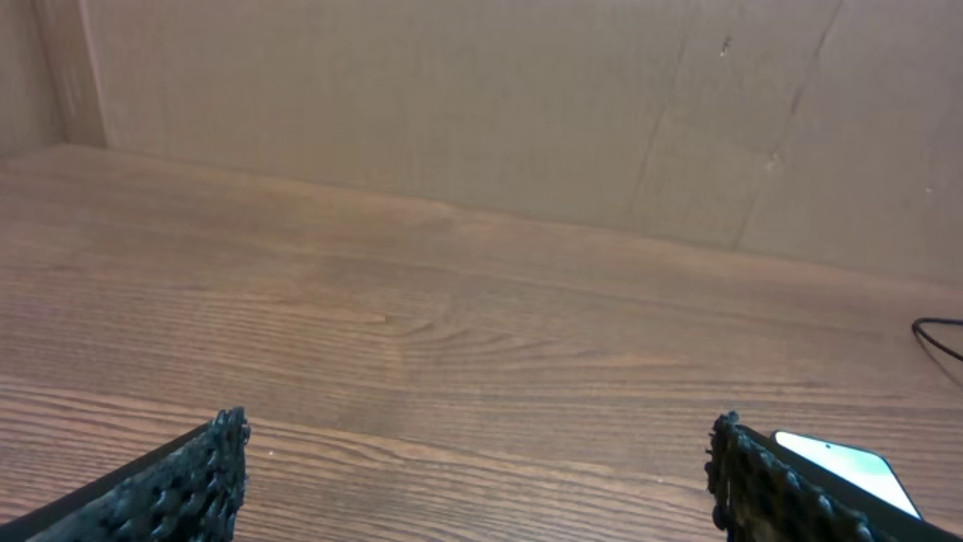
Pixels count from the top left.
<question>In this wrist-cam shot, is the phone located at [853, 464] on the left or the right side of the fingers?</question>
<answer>right</answer>
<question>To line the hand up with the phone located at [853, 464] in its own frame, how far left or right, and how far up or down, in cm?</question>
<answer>24.6 right and 18.3 down</answer>
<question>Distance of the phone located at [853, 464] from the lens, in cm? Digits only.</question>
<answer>32.0</answer>
